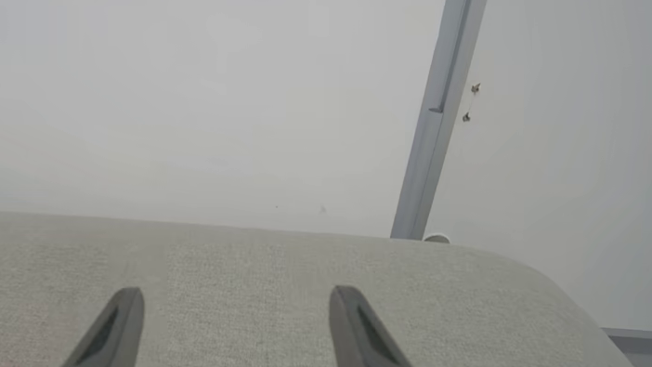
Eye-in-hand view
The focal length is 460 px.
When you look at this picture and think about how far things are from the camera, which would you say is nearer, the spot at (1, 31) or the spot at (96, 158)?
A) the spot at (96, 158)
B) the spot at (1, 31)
B) the spot at (1, 31)
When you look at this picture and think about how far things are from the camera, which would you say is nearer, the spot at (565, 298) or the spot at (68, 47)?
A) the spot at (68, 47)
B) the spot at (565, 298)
B) the spot at (565, 298)
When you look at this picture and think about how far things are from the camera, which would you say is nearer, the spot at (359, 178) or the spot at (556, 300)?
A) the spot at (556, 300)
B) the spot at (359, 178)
A) the spot at (556, 300)
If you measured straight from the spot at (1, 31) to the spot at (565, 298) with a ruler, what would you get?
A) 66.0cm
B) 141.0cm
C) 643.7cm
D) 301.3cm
A) 66.0cm
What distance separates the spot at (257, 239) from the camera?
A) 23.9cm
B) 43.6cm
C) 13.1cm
B) 43.6cm
